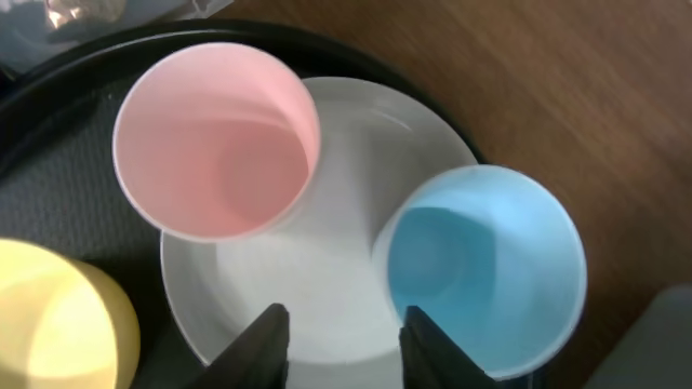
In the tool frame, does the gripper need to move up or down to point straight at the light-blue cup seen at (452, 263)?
It's down in the gripper's frame.
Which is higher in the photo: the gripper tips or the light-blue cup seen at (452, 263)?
The light-blue cup seen at (452, 263) is higher in the photo.
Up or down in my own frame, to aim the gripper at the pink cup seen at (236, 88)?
It's up.
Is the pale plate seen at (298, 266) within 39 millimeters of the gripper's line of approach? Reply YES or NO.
NO.
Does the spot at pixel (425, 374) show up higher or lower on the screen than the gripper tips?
The spot at pixel (425, 374) is lower in the camera image.
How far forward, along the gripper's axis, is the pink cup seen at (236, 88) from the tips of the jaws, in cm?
8.9 centimeters along the approach axis.
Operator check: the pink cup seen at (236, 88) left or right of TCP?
That's left.
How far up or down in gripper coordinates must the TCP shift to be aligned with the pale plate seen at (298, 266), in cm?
Shift 5.5 centimeters down.
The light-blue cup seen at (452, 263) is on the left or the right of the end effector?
Easy: right.
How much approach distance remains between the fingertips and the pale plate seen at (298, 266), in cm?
About 10.0 centimeters, forward only.
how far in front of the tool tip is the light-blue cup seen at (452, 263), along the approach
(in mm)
About 98 millimeters.
